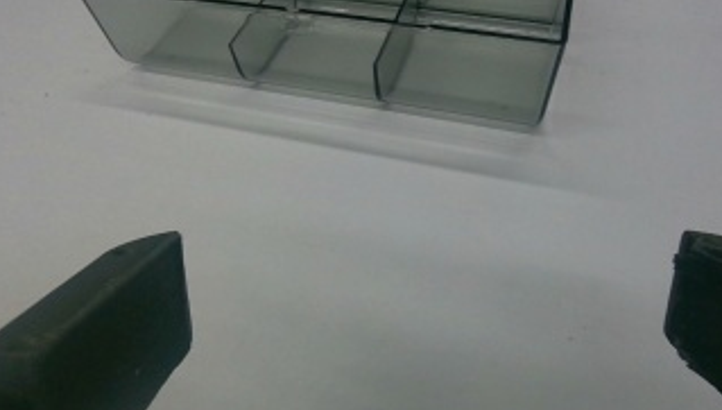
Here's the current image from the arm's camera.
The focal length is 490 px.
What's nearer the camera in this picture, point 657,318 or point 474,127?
Looks like point 657,318.
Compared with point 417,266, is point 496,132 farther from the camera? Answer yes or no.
yes
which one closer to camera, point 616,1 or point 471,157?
Point 471,157, by the look of it.
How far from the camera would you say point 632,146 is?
17.9 centimeters.
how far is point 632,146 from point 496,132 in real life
Best guess: 5.0 centimeters.
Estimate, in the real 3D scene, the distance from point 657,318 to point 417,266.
7.2 centimeters or so.
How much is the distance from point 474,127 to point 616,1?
Roughly 11.3 centimeters in a straight line.
